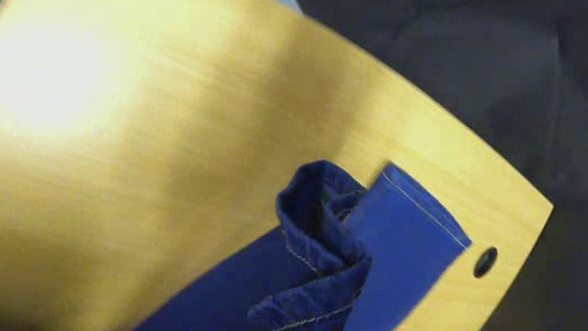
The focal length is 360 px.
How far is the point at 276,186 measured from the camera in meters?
0.32

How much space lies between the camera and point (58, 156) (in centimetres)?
23.2

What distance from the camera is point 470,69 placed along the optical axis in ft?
2.13

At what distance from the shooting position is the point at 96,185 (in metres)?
0.25

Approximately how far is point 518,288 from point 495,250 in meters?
0.19

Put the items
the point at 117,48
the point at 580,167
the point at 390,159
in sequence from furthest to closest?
the point at 580,167, the point at 390,159, the point at 117,48

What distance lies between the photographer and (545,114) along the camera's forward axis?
56.1 centimetres

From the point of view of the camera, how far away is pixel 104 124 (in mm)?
242

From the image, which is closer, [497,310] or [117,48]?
[117,48]

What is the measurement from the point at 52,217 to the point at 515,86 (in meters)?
0.75

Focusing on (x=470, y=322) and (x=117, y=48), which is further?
(x=470, y=322)

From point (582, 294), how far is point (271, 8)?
70.4 cm

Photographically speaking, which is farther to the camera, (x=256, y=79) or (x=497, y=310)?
(x=497, y=310)

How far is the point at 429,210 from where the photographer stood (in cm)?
39.9

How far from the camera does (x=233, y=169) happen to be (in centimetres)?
29.8

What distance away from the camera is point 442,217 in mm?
413

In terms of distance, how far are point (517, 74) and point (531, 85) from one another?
0.04m

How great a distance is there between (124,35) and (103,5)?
35 millimetres

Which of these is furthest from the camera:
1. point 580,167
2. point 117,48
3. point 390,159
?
point 580,167

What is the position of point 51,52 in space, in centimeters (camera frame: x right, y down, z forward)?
(-18.0, -10.0, 20.9)

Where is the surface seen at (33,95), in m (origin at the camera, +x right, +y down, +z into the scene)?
(-0.195, -0.065, 0.212)

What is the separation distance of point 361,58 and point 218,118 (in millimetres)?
147

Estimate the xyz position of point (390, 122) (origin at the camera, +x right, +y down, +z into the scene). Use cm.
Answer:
(9.7, -5.2, 35.2)
